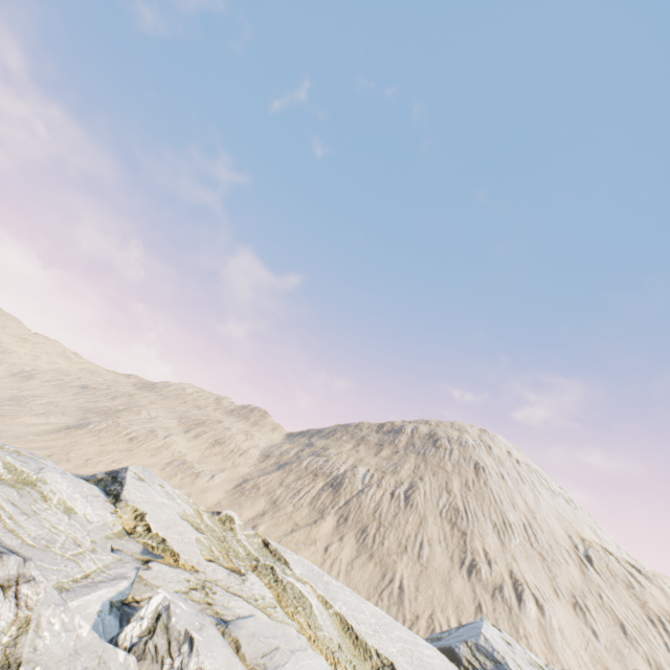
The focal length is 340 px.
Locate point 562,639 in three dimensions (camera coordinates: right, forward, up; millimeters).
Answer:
(26678, 39250, -35632)

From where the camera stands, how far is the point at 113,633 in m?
9.26

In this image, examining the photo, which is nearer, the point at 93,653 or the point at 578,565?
the point at 93,653

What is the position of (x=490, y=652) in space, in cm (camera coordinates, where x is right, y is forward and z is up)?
(874, 1884, -1787)

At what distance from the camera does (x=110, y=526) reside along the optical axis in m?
13.1

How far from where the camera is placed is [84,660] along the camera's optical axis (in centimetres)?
620

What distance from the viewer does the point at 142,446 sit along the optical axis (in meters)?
67.5

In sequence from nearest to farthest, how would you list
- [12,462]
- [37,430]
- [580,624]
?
[12,462]
[580,624]
[37,430]

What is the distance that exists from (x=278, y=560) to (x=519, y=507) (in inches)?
2533

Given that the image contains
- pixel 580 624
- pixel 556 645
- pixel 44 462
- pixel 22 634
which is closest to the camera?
pixel 22 634

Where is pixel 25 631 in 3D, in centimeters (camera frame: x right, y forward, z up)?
(-528, 571, -506)

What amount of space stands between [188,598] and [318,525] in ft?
151

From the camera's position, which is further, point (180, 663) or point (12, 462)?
point (12, 462)

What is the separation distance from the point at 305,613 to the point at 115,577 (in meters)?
8.41

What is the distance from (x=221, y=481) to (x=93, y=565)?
5971 cm

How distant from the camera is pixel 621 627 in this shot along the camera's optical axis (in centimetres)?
4341

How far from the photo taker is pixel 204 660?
7.46 metres

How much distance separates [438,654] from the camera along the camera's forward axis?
17.4 meters

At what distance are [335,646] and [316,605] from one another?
5.29ft

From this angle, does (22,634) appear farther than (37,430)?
No

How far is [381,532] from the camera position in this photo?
51906 millimetres

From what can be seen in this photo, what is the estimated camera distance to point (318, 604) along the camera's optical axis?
50.5ft

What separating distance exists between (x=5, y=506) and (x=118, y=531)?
392 cm
